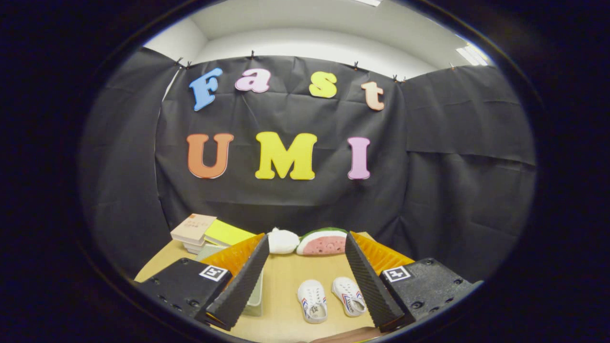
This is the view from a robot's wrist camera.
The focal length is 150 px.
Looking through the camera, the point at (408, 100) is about 33 in away.
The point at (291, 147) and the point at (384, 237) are 40 in apart.
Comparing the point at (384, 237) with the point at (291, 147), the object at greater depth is the point at (384, 237).
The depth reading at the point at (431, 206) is 28 in.
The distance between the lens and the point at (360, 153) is 35 in.
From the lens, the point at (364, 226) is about 36 in away.
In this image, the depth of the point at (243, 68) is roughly 28 in.
